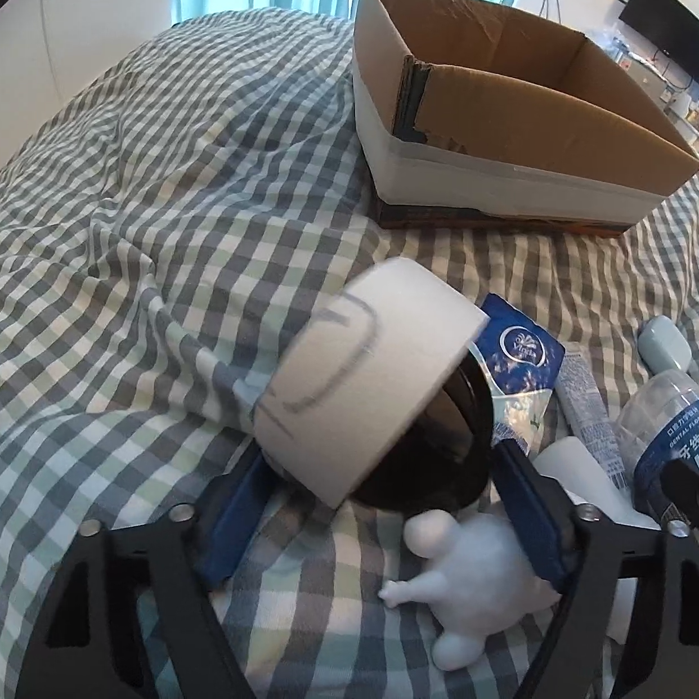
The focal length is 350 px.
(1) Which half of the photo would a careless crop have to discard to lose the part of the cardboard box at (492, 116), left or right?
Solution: Right.
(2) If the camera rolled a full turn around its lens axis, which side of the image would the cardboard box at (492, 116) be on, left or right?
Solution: Right.
